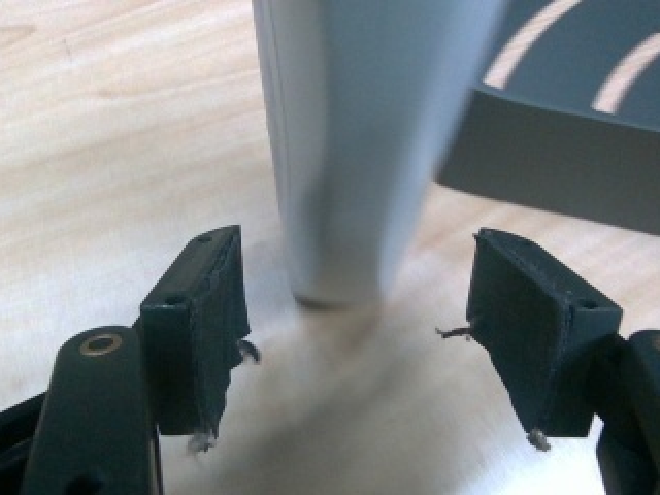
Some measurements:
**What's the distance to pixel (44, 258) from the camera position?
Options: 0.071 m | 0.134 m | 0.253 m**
0.134 m

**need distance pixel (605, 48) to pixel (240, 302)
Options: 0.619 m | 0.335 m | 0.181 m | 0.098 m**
0.181 m

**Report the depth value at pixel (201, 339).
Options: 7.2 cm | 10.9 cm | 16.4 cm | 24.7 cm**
7.2 cm

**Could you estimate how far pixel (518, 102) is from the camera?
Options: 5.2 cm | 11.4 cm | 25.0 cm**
11.4 cm

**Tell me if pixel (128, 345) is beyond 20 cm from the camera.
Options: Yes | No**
No

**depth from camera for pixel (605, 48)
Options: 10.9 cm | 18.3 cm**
18.3 cm

